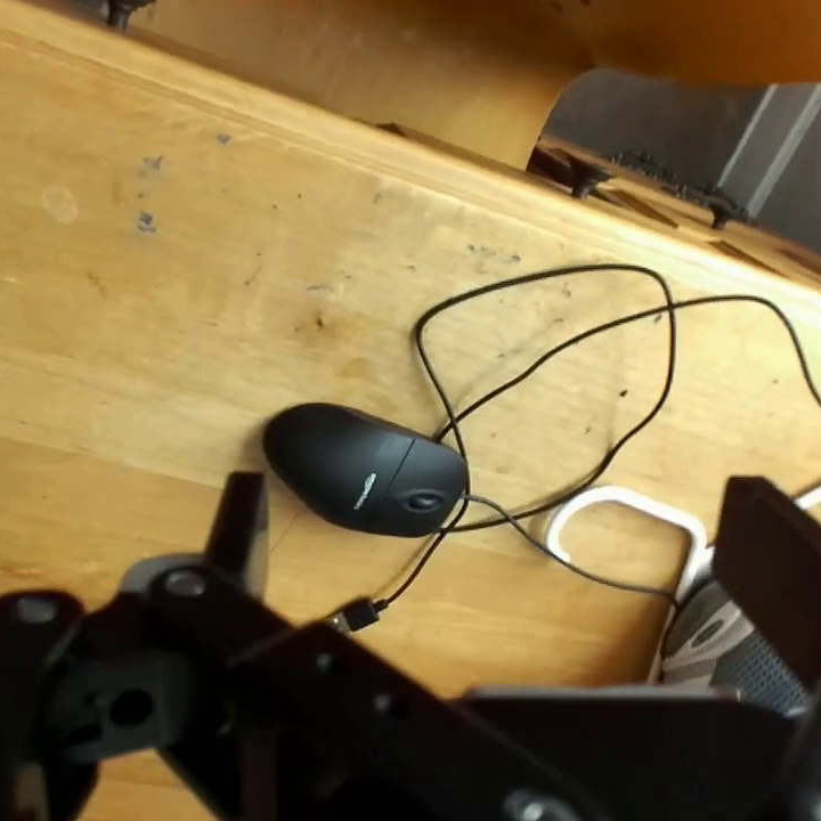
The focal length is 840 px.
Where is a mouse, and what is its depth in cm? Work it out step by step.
Location: (359, 468)
Edge pixels: (262, 435), (453, 508)
Apparent size = sqrt((453 - 262)^2 + (508 - 435)^2) = 204 px
Physical size: about 10.5 cm
Distance = focal length * physical size / apparent size = 840 * 10.5 / 204 = 43.2 cm
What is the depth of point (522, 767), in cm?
7.4
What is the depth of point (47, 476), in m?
0.42
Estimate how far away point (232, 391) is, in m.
0.41
